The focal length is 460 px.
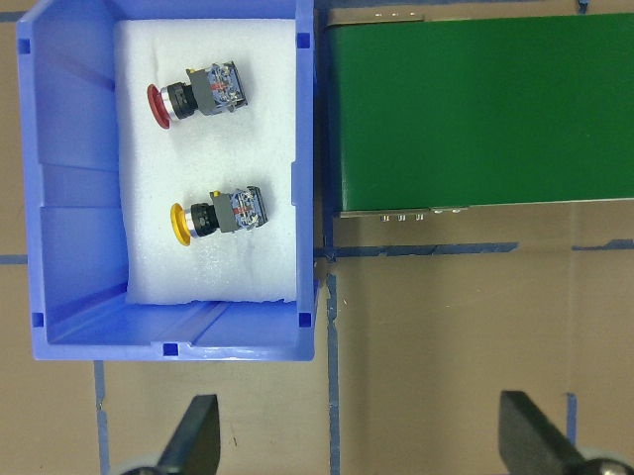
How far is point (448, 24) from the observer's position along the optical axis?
1.199ft

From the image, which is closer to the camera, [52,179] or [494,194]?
[52,179]

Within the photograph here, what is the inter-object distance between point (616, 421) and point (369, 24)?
45.1cm

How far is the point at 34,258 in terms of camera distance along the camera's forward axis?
32.4 cm

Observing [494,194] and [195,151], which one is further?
[195,151]

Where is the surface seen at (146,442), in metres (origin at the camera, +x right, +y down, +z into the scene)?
(-0.180, 0.211, 0.475)

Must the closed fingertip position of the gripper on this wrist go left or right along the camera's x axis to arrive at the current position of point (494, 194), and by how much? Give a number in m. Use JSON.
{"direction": "right", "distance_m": 0.129}

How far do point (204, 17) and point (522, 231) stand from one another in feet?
1.180

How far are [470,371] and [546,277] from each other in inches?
4.71

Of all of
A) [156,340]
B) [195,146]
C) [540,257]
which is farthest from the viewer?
[540,257]

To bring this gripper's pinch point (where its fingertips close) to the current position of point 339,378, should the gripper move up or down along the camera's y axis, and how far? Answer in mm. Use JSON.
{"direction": "down", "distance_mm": 83}

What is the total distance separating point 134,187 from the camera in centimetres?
42.2

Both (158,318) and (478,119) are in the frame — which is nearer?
(478,119)

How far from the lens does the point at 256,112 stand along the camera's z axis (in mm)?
418

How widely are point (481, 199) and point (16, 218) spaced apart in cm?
44.7

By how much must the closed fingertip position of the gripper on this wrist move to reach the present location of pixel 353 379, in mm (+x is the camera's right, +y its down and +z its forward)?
(21, 84, 304)

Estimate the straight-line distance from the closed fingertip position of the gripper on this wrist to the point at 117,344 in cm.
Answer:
23.0

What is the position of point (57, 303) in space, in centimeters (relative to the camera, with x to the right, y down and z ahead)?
(-19.3, 4.7, 33.8)

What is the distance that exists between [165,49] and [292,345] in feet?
0.951

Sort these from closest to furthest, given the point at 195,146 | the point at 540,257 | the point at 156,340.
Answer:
the point at 156,340 < the point at 195,146 < the point at 540,257

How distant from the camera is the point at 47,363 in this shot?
1.547 feet

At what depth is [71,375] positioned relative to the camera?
0.472 meters

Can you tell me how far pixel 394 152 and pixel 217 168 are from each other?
162mm

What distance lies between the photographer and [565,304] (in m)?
0.453

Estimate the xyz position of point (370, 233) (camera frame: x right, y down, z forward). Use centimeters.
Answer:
(5.1, -0.6, 45.2)

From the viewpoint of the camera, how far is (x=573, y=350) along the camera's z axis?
45.7 centimetres

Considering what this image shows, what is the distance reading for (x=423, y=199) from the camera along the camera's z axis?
375 mm
